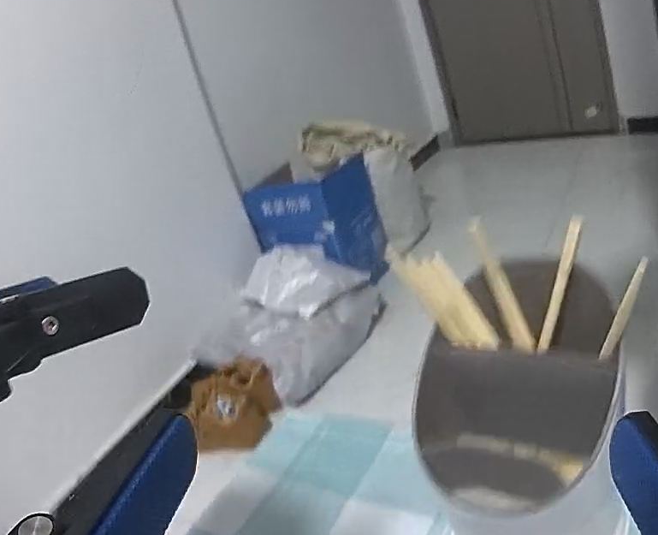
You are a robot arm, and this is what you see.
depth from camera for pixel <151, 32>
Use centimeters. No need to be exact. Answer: about 122 cm
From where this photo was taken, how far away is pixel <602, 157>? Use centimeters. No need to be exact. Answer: about 189 cm
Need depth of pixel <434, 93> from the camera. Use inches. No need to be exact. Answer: about 97 in
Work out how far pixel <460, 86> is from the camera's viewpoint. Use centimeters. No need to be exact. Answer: about 241 cm
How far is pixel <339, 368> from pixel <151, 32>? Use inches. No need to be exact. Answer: about 38 in
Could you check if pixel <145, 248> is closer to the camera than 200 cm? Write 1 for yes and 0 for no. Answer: 1
